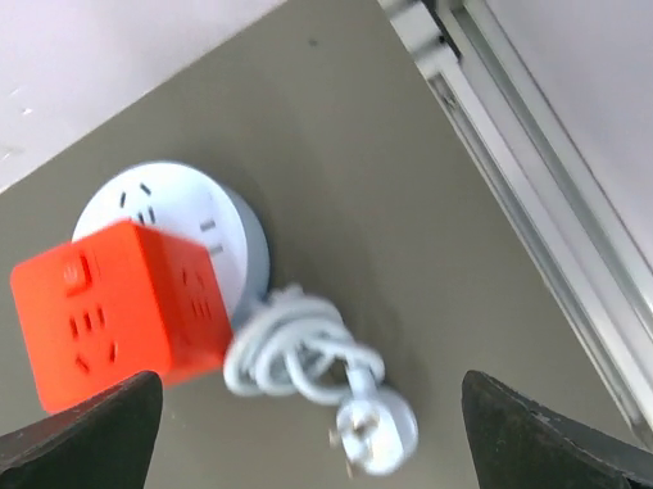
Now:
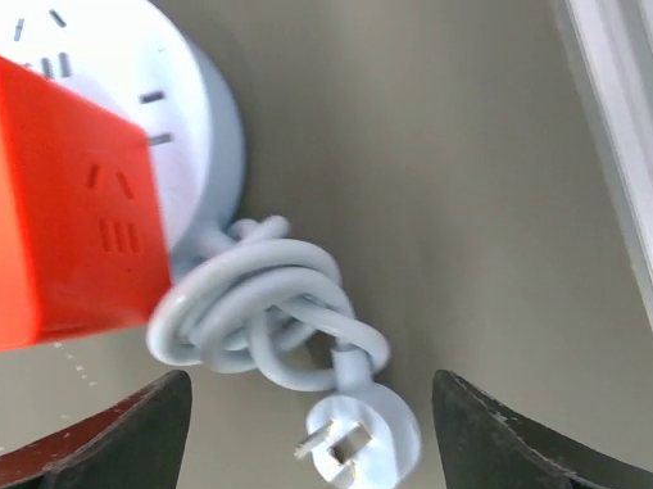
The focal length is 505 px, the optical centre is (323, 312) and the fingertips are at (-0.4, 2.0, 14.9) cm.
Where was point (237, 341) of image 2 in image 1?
[281, 371]
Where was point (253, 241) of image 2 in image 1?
[282, 301]
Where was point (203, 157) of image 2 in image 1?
[243, 256]
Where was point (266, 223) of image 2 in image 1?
[288, 290]
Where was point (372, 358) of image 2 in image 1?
[374, 372]
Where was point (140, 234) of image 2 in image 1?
[211, 308]
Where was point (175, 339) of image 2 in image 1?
[240, 372]
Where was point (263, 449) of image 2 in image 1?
[305, 454]
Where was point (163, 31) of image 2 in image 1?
[209, 185]
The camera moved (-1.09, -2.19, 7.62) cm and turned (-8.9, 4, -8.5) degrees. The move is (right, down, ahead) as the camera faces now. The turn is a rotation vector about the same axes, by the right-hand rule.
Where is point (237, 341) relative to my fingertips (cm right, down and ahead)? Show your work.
In image 1: (281, 371)
Lens distortion: small
Without the rotation = (281, 371) rotated by (8.9, -4, 8.5) degrees = (243, 283)
Disparity in y = 283 - 341 = -58 px
Pixels from centre = 283 - 312 = -29 px
Depth = (focal length × move down - pixels from centre × move ahead) / disparity = (505 × (-2.19) - (-29) × 7.62) / (-58) = (-1105.95 - (-220.98)) / (-58) = -884.97 / (-58) = 15.3 cm
Right of the camera = (x - centre x) × depth / focal length = (237 - 323) × 15.3 / 505 = -2.6 cm
Down from the camera = (y - centre y) × depth / focal length = (341 - 312) × 15.3 / 505 = 0.9 cm
From the fingertips = (right, down, depth) - fingertips = (-2.6, 0.9, 15.3) - (-0.4, 2.0, 14.9) = (-2.2, -1.1, 0.4) cm
Between the fingers? maybe
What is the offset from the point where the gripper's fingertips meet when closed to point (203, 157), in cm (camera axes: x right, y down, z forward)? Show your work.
In image 1: (243, 256)
Lens distortion: small
Without the rotation = (243, 256) rotated by (8.9, -4, 8.5) degrees = (219, 159)
Disparity in x = 219 - 203 = 16 px
Pixels from centre = 219 - 323 = -104 px
Depth = (focal length × move right - pixels from centre × move ahead) / disparity = (505 × (-1.09) - (-104) × 7.62) / 16 = (-550.45 - (-792.48)) / 16 = 242.03 / 16 = 15.1 cm
Right of the camera = (x - centre x) × depth / focal length = (203 - 323) × 15.1 / 505 = -3.6 cm
Down from the camera = (y - centre y) × depth / focal length = (157 - 312) × 15.1 / 505 = -4.6 cm
From the fingertips = (right, down, depth) - fingertips = (-3.6, -4.6, 15.1) - (-0.4, 2.0, 14.9) = (-3.2, -6.6, 0.2) cm
Between the fingers? no
